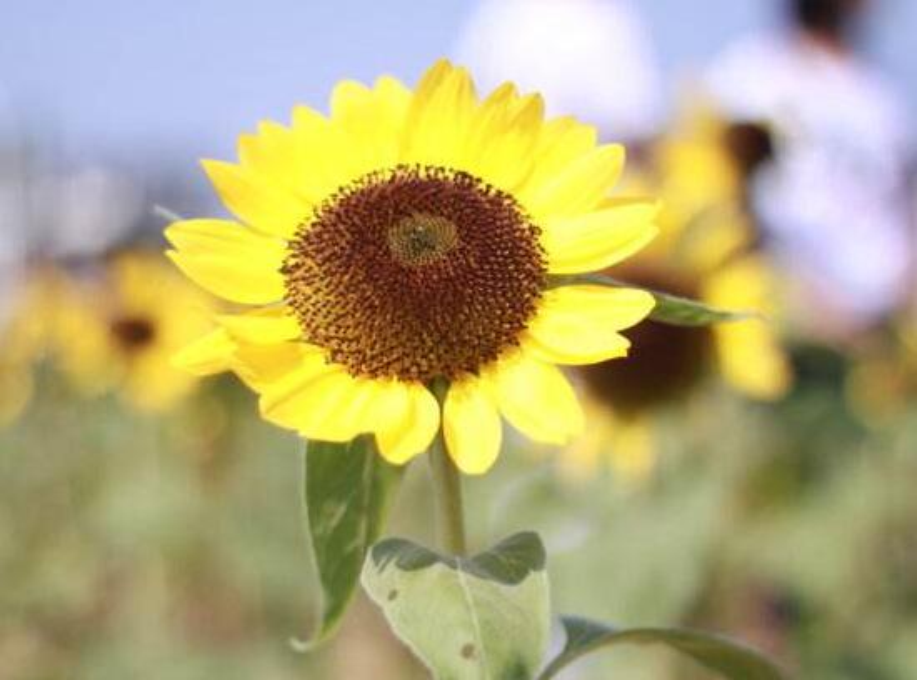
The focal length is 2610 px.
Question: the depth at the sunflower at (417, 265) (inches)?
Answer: 32.2 inches

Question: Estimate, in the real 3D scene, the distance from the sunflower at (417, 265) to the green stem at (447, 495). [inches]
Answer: 3.1 inches

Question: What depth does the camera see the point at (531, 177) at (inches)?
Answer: 32.4 inches

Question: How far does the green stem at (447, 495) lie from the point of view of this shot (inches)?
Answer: 30.9 inches

